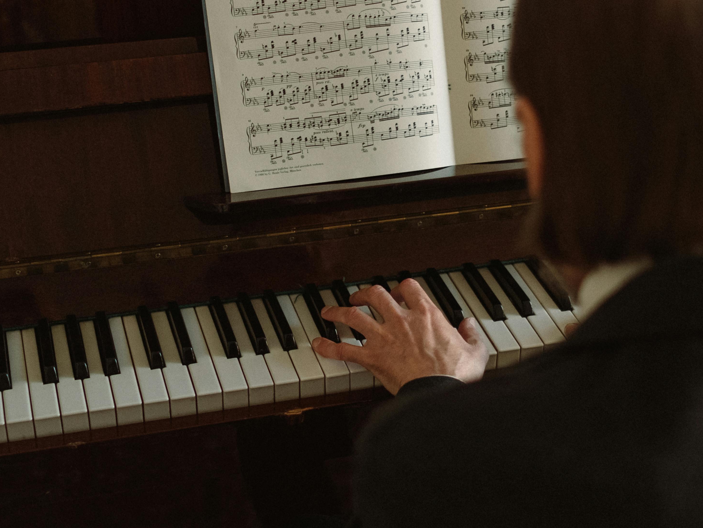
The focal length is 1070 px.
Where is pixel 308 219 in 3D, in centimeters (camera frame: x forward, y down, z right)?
(164, -7, -6)

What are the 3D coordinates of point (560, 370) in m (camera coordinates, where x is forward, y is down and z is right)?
(0.74, 0.07, 0.15)

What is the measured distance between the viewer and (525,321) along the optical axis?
1.59 metres

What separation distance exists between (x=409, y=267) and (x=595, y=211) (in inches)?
37.7

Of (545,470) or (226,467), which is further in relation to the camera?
(226,467)

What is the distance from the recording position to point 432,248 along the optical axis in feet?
5.61

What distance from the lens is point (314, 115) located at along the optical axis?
1.58m

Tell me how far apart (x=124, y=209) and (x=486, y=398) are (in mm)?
982

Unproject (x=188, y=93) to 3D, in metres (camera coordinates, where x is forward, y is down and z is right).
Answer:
(1.59, -0.25, -0.24)

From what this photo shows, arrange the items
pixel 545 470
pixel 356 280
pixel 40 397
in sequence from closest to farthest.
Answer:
pixel 545 470, pixel 40 397, pixel 356 280

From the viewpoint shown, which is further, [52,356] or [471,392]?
[52,356]

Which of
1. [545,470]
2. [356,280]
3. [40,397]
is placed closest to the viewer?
[545,470]

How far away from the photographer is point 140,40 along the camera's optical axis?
5.35ft

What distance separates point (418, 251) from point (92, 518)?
0.65 m

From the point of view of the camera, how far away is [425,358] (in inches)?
56.1

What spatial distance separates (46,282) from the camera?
159 centimetres

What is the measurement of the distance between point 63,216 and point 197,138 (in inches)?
9.0

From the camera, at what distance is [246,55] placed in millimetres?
1565

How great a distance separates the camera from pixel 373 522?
31.3 inches

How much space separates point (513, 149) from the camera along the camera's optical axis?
65.9 inches

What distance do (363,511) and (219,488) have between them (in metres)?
0.87

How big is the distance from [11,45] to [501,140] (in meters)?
0.75
